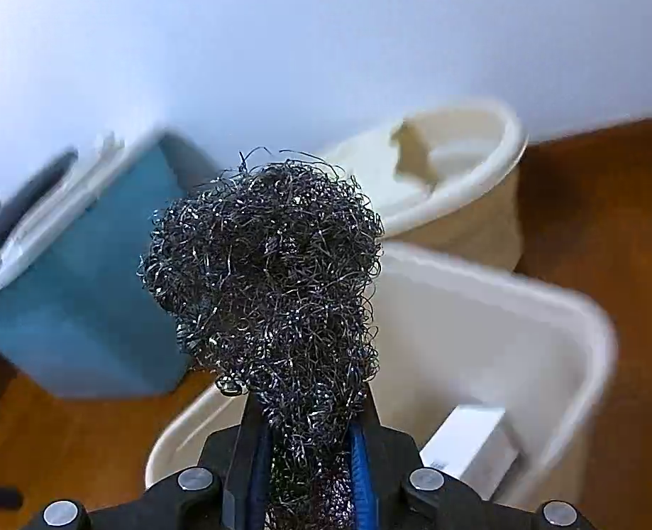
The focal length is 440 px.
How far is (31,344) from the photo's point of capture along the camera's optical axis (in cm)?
75.9

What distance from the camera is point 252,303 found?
0.099 metres

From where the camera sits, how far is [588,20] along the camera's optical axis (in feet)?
1.744

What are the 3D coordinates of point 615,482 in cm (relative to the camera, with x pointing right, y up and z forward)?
(27.5, -19.7, 30.8)

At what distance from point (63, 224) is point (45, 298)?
137 millimetres

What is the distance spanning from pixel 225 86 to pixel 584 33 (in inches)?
25.59

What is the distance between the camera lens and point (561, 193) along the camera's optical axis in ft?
2.161

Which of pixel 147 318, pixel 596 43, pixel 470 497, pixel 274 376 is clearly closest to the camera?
pixel 470 497

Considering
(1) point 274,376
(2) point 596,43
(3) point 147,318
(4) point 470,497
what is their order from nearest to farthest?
(4) point 470,497, (1) point 274,376, (2) point 596,43, (3) point 147,318

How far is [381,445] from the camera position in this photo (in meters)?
0.089

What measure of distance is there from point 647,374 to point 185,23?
2.957ft

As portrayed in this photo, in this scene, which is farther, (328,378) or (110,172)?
(110,172)

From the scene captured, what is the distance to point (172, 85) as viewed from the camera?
0.799 metres

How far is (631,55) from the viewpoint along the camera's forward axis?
535 mm

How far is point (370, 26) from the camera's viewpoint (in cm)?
65.1

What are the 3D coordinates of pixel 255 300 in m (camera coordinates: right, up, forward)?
(-0.016, -0.008, 0.099)

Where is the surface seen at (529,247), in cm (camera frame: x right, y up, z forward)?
(30.3, 2.8, 60.5)

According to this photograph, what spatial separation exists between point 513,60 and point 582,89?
129 mm

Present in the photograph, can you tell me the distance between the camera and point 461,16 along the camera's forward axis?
599mm

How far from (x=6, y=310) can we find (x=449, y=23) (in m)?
0.944

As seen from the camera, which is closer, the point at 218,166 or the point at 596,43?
the point at 596,43

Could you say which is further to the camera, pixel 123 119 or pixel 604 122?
pixel 123 119

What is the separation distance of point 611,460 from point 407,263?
29.6 centimetres
